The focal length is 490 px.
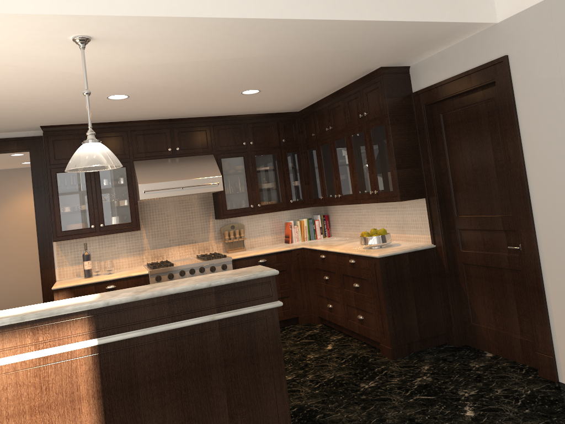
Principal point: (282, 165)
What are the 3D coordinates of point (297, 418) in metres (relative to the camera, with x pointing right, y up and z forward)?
(0.10, -1.73, 3.34)

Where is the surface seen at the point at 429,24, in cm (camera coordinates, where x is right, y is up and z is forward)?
(104, 100, 343)

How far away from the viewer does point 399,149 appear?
4.50 m

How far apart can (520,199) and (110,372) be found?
2.94 meters

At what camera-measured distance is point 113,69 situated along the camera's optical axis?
3585 millimetres

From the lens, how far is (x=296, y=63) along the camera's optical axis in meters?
4.02

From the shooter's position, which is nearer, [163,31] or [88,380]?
[88,380]

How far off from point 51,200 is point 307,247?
113 inches

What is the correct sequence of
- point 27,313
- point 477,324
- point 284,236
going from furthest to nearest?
point 284,236 → point 477,324 → point 27,313

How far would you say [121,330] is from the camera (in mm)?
2546

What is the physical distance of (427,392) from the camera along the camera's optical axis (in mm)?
3480

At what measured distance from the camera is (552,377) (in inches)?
134

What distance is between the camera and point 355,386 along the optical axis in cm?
374

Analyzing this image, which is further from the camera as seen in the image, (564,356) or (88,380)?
(564,356)

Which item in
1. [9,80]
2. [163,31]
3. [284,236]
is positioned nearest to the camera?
[163,31]

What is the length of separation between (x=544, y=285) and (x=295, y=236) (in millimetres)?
3307

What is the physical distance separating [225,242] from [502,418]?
370 cm

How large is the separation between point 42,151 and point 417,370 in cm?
449

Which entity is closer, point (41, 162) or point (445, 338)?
point (445, 338)

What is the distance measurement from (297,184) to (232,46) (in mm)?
3113

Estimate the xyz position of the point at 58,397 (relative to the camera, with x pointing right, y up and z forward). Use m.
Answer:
(-1.11, -1.15, 2.42)

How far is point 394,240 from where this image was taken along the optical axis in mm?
5124

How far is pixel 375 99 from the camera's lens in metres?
4.68
